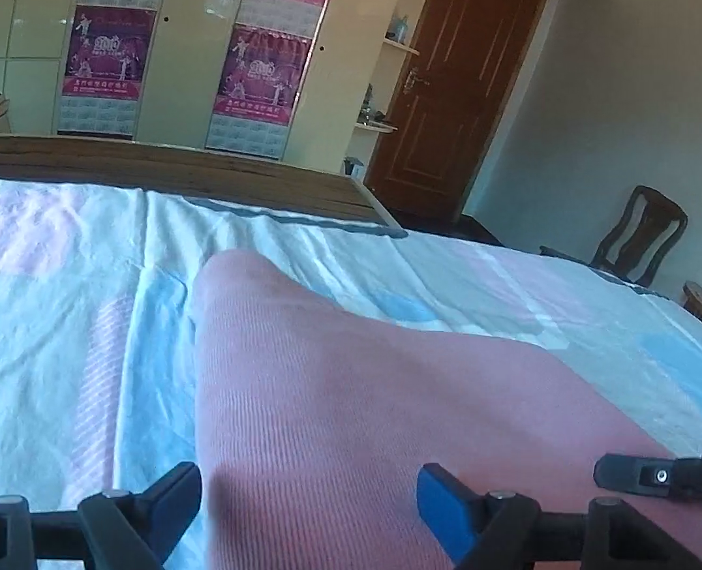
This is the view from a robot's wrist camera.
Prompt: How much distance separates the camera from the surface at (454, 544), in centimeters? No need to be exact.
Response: Looking through the camera, the surface at (454, 544) is about 11 cm away.

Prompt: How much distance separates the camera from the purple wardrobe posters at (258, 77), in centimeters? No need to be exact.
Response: Looking through the camera, the purple wardrobe posters at (258, 77) is about 223 cm away.

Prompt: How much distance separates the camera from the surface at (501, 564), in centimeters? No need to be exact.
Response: Looking through the camera, the surface at (501, 564) is about 7 cm away.

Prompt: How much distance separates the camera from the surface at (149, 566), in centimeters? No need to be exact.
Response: Looking through the camera, the surface at (149, 566) is about 6 cm away.

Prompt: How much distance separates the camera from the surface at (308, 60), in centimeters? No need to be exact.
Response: Looking through the camera, the surface at (308, 60) is about 227 cm away.

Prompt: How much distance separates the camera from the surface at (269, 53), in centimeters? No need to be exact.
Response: Looking through the camera, the surface at (269, 53) is about 218 cm away.

